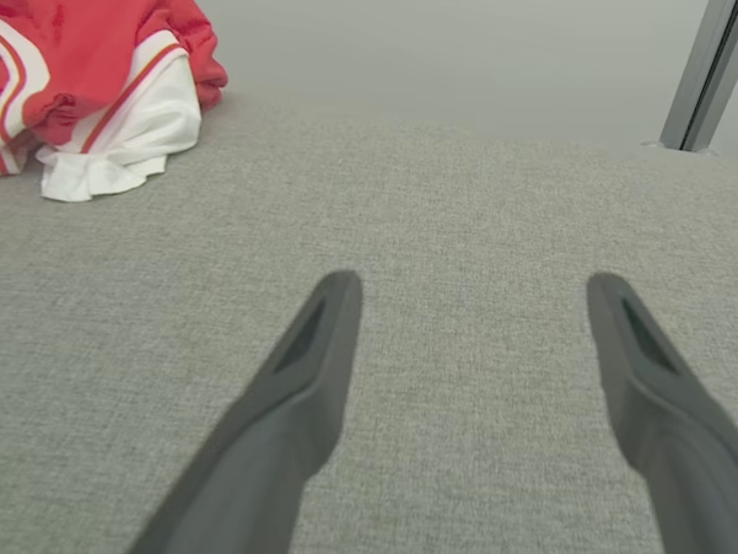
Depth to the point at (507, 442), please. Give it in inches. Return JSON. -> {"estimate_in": 7.8}
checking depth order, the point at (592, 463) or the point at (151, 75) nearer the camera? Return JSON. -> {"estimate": "point at (592, 463)"}
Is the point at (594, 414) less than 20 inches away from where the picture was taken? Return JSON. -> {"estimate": true}
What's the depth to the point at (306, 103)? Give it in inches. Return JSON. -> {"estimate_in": 17.2}
